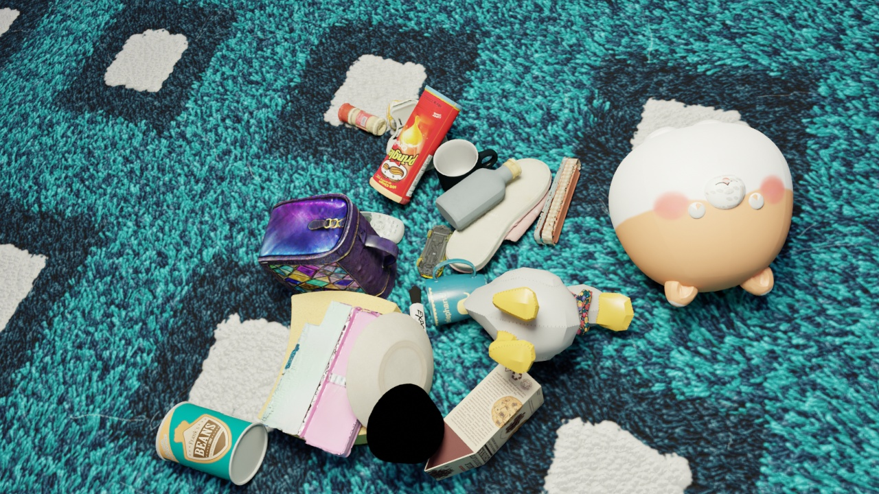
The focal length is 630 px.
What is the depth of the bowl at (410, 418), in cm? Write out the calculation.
Edge pixels: (407, 383), (407, 464)
Physical span ≈ 11.8 cm
Apparent span = 464 - 383 = 81 px
Depth = focal length * physical span / apparent span = 630 * 11.8 / 81 = 91.8 cm
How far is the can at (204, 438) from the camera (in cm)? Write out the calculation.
Edge pixels: (160, 424), (264, 458)
Physical span ≈ 18.0 cm
Apparent span = sqrt((264 - 160)^2 + (458 - 424)^2) = 109 px
Depth = focal length * physical span / apparent span = 630 * 18.0 / 109 = 104.0 cm
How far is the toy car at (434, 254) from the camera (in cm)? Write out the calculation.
Edge pixels: (444, 225), (424, 278)
Physical span ≈ 10.5 cm
Apparent span = sqrt((444 - 424)^2 + (278 - 225)^2) = 57 px
Depth = focal length * physical span / apparent span = 630 * 10.5 / 57 = 116.1 cm
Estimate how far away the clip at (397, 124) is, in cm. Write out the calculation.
Edge pixels: (406, 100), (425, 170)
Physical span ≈ 14.7 cm
Apparent span = sqrt((425 - 406)^2 + (170 - 100)^2) = 73 px
Depth = focal length * physical span / apparent span = 630 * 14.7 / 73 = 126.9 cm
